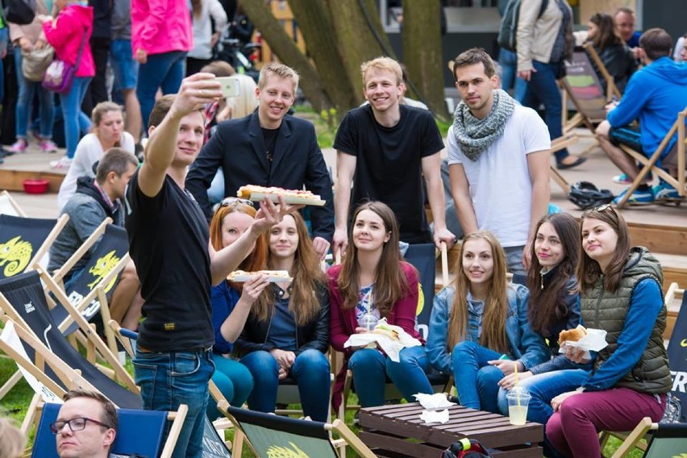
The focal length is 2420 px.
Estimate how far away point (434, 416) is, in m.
9.992
